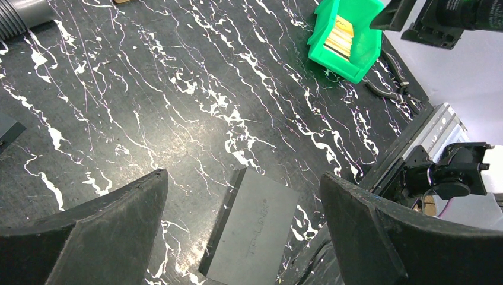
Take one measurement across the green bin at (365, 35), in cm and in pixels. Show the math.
Real size ≈ 13.8 cm
Opposite edges: (309, 38), (381, 42)
Apparent size = √((381 - 309)² + (42 - 38)²) = 72 px
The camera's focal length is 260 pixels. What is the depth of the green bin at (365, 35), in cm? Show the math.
Distance from the camera = focal length · real size / apparent size = 260 · 13.8 / 72 = 49.8 cm
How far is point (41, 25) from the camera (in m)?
0.34
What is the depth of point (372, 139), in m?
0.54
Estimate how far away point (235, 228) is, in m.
0.35
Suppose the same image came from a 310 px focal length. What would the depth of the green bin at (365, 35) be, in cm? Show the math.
Distance from the camera = focal length · real size / apparent size = 310 · 13.8 / 72 = 59.4 cm
